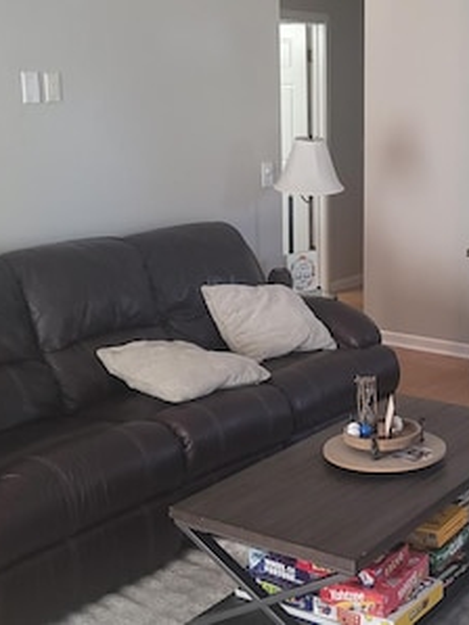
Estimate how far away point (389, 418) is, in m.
2.77
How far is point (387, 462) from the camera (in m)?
2.65
